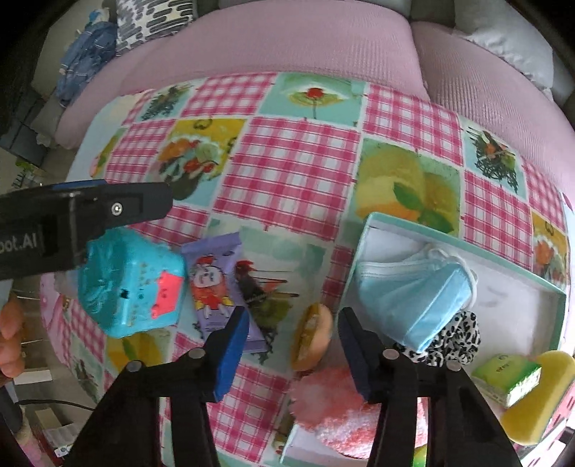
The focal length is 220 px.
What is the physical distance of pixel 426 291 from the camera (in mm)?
123

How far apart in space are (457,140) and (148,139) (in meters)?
0.41

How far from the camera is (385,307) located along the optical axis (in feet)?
0.41

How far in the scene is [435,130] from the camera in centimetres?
18.4

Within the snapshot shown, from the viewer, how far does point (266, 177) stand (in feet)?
0.66

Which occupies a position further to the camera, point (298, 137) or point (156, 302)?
point (298, 137)

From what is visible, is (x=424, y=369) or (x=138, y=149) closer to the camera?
(x=424, y=369)

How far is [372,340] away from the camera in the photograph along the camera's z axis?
0.279ft

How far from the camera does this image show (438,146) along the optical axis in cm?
18.2

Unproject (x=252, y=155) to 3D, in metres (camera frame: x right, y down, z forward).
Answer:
(-0.040, -0.101, 0.209)

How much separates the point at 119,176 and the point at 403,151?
1.218 ft

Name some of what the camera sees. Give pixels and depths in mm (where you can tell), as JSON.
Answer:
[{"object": "pink fluffy puff", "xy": [334, 409]}, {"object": "green tissue pack", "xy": [506, 377]}, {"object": "tan bun-shaped squishy", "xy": [311, 337], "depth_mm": 131}, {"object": "blue face mask", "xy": [413, 291], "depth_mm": 128}, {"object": "leopard-print scrunchie", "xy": [456, 337], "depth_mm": 127}, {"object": "pink sofa", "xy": [305, 40]}]

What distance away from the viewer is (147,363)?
0.625 ft

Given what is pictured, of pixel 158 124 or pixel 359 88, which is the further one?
pixel 158 124

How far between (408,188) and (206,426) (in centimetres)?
22.2

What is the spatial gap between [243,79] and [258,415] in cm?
40.8

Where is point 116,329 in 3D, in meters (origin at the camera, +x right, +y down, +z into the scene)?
(-0.121, 0.053, 0.111)

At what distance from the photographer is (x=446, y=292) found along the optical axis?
120 mm
